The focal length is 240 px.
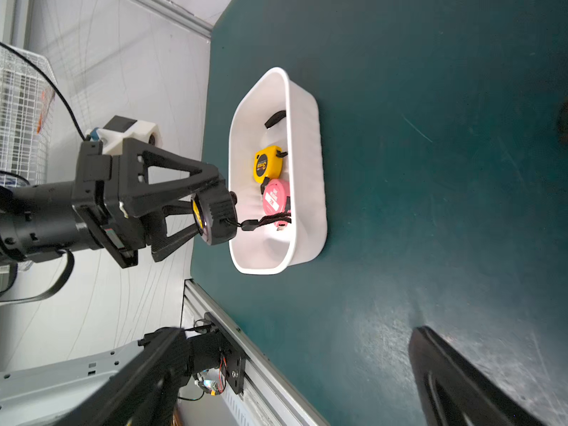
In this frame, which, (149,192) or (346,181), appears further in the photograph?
(346,181)

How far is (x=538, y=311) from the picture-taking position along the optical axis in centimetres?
15.4

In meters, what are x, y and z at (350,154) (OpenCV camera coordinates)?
(0.080, -0.066, 0.284)

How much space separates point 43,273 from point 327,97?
2.414 ft

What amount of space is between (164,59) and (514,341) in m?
0.844

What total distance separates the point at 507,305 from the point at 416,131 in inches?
5.87

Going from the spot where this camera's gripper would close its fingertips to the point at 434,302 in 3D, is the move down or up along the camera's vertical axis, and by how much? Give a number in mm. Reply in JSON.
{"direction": "down", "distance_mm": 23}

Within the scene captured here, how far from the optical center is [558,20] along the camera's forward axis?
6.08 inches

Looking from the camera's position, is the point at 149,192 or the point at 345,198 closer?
the point at 149,192

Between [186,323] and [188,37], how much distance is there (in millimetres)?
767

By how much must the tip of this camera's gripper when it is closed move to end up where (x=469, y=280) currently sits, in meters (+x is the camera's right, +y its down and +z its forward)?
(0.142, 0.000, 0.088)

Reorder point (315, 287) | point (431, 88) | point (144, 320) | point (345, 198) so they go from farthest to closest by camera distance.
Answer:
point (144, 320), point (315, 287), point (345, 198), point (431, 88)

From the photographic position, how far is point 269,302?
39.0 cm

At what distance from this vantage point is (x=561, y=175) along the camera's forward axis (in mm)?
149

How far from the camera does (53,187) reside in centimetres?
18.8

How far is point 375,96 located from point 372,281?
19.0 cm

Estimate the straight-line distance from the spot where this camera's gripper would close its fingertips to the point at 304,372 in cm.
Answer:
26.5

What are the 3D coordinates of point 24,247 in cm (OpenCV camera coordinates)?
(-19.8, 2.4, 18.8)

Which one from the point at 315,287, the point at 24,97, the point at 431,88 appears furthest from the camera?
the point at 24,97

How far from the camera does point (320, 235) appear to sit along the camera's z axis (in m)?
0.289

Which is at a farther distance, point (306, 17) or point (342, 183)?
point (306, 17)

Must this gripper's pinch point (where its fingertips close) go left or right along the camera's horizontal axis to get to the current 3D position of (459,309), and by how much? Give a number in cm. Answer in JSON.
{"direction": "right", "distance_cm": 13.7}

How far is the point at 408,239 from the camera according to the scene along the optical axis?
0.734ft

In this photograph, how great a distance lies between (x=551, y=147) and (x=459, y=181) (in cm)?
5.5

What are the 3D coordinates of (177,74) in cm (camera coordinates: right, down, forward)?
(-30.1, -36.7, 67.7)

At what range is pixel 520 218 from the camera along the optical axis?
0.163 meters

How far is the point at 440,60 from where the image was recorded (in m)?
0.212
